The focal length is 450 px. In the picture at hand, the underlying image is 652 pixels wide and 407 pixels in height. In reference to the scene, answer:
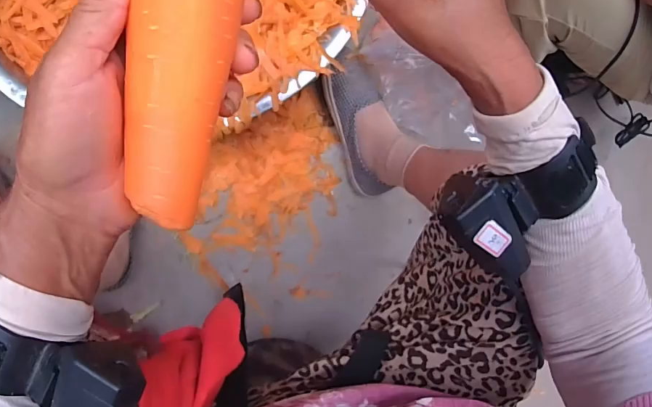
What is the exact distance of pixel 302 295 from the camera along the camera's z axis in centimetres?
70.4

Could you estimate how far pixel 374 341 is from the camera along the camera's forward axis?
44.2 cm

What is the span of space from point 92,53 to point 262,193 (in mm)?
518

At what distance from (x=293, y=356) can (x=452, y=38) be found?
56.6 cm

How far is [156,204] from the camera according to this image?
0.161 metres

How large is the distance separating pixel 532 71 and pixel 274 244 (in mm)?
533

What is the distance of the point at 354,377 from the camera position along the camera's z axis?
412mm

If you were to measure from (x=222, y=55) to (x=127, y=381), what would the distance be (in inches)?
5.43

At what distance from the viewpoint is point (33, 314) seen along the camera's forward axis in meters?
0.155

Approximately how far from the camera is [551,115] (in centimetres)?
20.1

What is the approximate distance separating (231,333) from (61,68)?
0.326 m

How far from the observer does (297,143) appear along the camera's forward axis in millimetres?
654

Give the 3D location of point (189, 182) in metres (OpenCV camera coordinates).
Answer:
(-0.052, -0.008, 0.166)

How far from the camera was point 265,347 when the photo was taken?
66.8 centimetres

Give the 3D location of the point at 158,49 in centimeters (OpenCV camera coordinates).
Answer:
(-5.9, -5.5, 14.5)

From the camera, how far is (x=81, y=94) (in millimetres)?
134

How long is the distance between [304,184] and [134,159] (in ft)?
1.718

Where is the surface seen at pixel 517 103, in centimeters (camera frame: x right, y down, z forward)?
(9.4, -4.6, 19.8)
